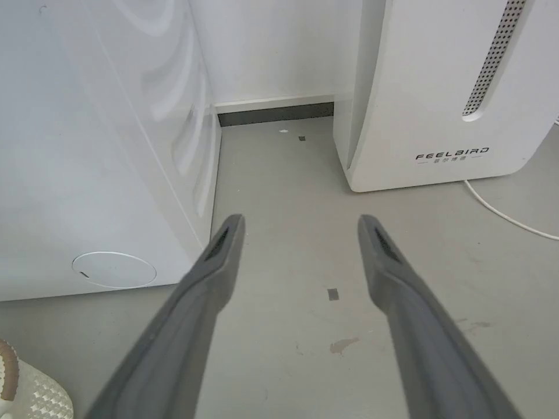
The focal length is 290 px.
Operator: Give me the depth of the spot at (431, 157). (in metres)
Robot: The distance between the lens and the spot at (431, 157) is 0.533 metres.
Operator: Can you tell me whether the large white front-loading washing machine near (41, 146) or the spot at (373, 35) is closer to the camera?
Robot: When the large white front-loading washing machine near (41, 146) and the spot at (373, 35) are compared by distance to the camera, the closer is the large white front-loading washing machine near (41, 146).
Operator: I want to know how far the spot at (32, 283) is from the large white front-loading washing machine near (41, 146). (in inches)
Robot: Measured point to point, the spot at (32, 283) and the large white front-loading washing machine near (41, 146) are 11.6 inches apart.
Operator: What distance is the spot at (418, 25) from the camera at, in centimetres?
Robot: Along the camera's viewing axis, the spot at (418, 25) is 34.9 centimetres out.
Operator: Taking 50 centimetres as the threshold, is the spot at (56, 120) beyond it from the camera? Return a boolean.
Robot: false
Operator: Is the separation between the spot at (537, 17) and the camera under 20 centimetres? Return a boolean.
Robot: false
